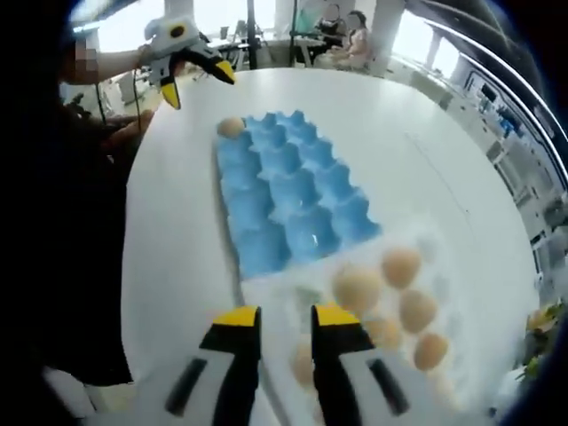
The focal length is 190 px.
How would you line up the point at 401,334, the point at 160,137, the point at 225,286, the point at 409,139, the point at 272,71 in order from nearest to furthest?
the point at 401,334, the point at 225,286, the point at 160,137, the point at 409,139, the point at 272,71

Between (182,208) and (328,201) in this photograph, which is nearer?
(328,201)

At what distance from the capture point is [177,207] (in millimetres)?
210

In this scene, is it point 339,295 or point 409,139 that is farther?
point 409,139

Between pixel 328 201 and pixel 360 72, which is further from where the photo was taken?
pixel 360 72

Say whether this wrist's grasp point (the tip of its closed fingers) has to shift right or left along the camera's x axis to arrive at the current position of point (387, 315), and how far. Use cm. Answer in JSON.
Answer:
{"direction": "right", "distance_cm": 7.5}

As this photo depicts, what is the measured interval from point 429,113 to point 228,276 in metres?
0.81

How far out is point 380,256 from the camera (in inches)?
6.17

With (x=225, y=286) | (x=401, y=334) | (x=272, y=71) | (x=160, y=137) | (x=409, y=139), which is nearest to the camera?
(x=401, y=334)

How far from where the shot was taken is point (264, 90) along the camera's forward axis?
387 millimetres

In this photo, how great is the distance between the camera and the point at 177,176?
0.23 meters

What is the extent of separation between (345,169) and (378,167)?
0.10 m

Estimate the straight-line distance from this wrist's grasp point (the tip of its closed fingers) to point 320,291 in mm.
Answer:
22

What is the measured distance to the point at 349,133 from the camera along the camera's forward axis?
0.993ft

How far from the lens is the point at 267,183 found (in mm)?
185

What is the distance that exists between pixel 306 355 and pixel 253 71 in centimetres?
73.6

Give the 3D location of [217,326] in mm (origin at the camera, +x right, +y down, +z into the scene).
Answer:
(-35, 55, 79)

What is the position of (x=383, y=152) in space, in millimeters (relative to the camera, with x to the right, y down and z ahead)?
(174, -118, 285)

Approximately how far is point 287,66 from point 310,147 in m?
1.86

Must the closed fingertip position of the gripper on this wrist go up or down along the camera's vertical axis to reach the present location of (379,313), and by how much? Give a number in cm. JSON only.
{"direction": "down", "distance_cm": 2.5}

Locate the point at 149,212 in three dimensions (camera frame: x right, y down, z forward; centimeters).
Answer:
(-18.5, -0.8, 20.4)

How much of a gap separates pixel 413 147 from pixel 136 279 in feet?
1.71

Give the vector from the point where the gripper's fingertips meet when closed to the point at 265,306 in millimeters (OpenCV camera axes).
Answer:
(-27, 14, 7)

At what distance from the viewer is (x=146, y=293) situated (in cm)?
15.4

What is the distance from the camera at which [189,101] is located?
368 mm

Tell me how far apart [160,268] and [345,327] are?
0.638 ft

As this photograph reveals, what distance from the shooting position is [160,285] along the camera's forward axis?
16.1 cm
